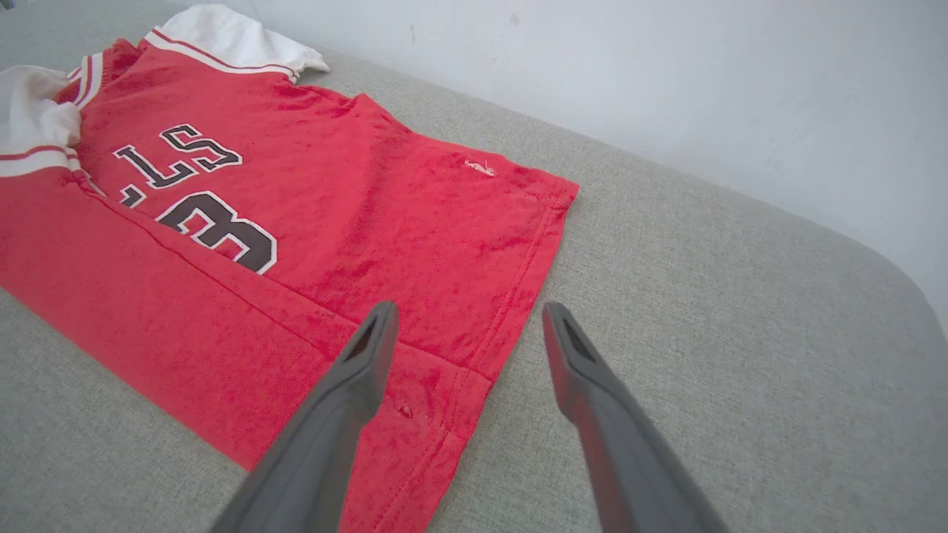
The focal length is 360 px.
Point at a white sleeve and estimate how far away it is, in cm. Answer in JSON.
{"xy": [209, 28], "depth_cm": 34.4}
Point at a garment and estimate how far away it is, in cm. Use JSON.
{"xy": [350, 213], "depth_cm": 23.7}
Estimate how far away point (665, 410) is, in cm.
19.5
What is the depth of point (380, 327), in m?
0.094
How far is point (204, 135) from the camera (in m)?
0.270
